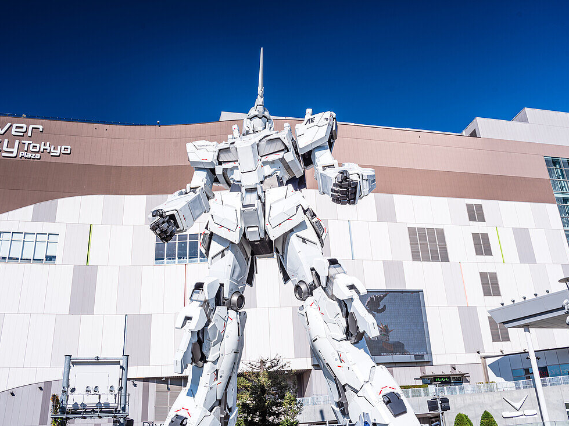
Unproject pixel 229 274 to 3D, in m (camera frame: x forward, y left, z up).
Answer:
(7.40, 0.91, -1.03)

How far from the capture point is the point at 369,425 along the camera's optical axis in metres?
5.95

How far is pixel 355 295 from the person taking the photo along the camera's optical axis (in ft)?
21.6

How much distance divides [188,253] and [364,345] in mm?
24633

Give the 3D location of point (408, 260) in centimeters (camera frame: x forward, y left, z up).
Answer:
(3212, -891, -341)

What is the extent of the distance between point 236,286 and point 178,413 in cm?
217

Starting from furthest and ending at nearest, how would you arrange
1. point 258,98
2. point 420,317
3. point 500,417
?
point 420,317 > point 500,417 > point 258,98

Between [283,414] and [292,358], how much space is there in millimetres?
12665

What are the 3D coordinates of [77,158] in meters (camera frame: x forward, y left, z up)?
(31.74, 14.97, 3.92)

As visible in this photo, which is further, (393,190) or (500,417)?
(393,190)

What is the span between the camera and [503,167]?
3727 centimetres

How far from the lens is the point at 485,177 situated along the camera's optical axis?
36.5 metres

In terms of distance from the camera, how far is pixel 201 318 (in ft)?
21.7

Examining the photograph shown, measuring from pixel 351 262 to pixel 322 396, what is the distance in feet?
31.3

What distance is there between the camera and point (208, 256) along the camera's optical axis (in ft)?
25.1

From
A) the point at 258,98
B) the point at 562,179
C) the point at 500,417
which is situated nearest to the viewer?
the point at 258,98

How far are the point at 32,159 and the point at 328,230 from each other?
21.6 m

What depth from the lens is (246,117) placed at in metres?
9.30

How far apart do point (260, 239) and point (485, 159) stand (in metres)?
34.1

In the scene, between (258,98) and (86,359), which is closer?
(258,98)

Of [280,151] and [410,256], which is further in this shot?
[410,256]

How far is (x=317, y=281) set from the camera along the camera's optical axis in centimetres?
709

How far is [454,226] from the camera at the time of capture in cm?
3417
